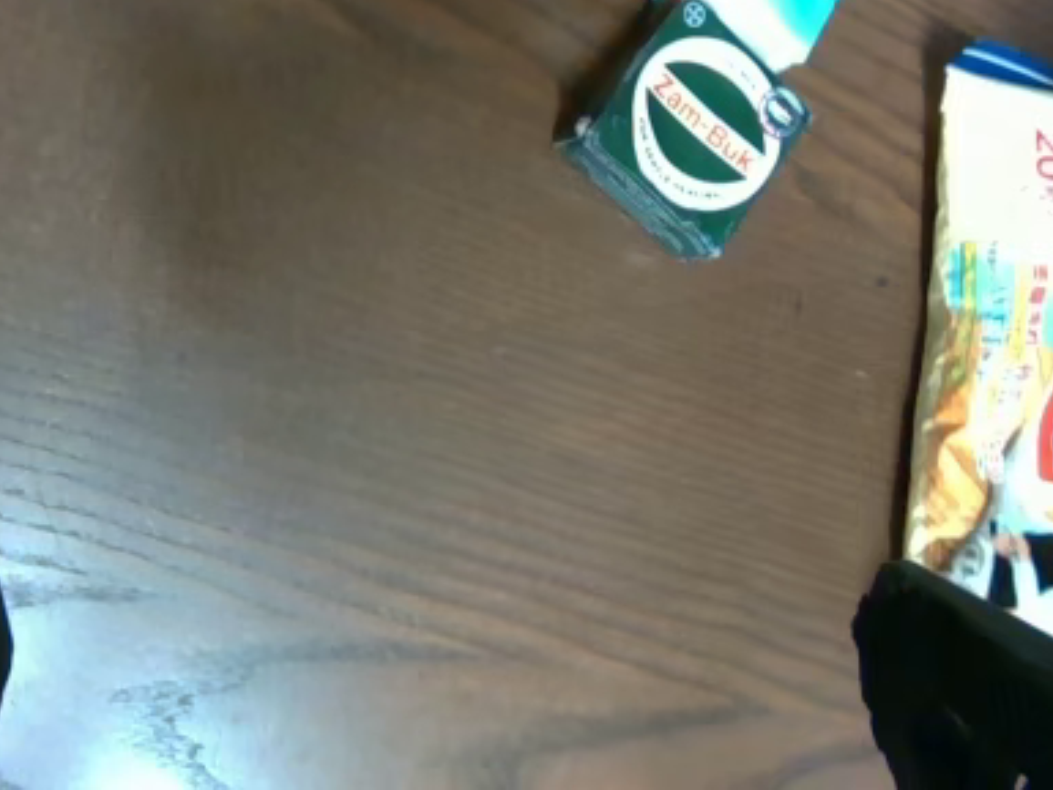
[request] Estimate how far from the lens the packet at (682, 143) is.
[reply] about 284 mm
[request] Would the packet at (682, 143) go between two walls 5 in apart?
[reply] yep
